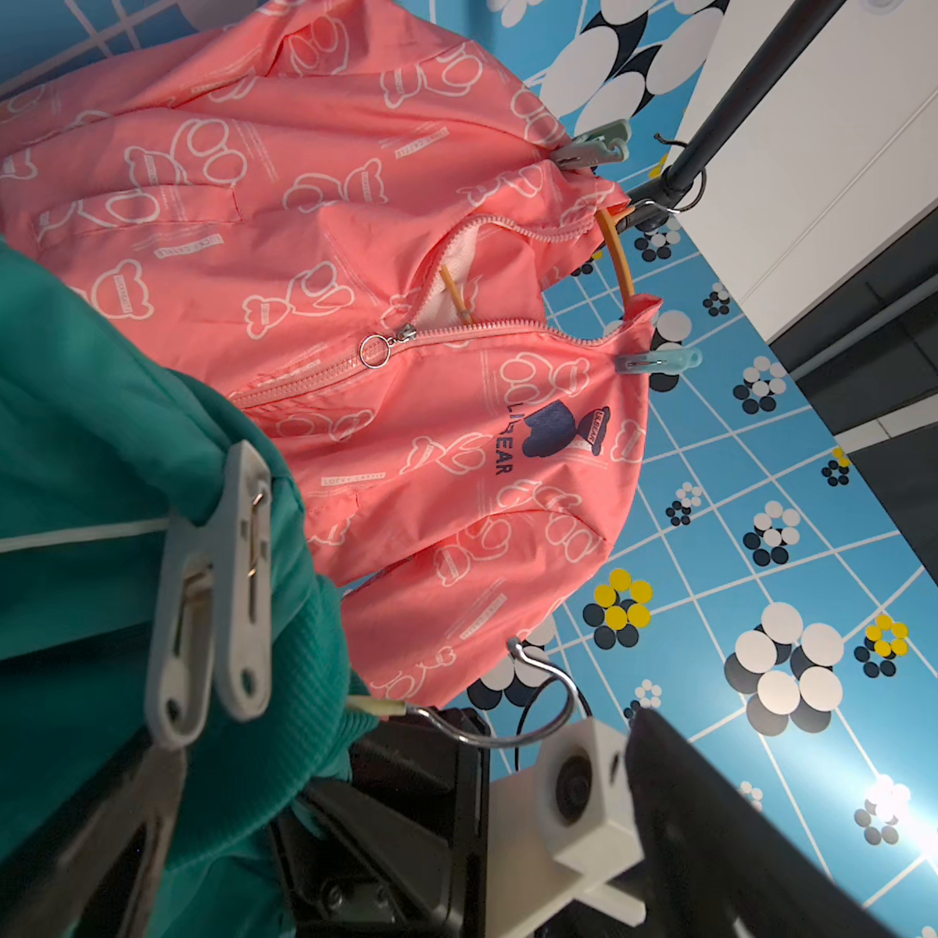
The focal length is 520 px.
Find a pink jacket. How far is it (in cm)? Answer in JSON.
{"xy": [248, 180], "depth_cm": 31.8}
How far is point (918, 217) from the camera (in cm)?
157.6
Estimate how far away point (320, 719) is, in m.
0.12
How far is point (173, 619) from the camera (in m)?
0.10
